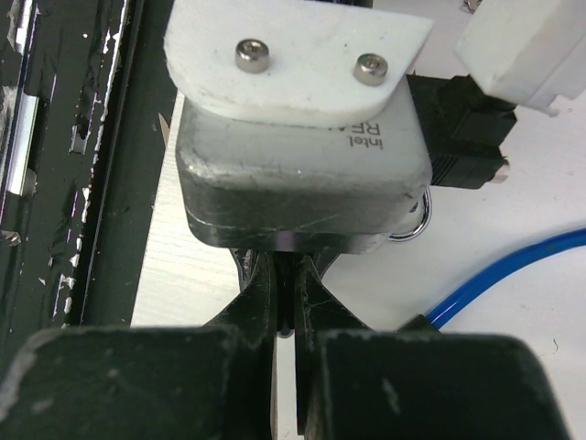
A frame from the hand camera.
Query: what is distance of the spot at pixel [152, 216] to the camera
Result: Looks like 27.0 cm.
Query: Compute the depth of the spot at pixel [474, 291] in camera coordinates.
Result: It's roughly 24.0 cm from the lens.
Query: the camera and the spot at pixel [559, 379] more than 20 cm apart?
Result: Yes.
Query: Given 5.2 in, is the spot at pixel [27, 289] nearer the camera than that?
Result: No.
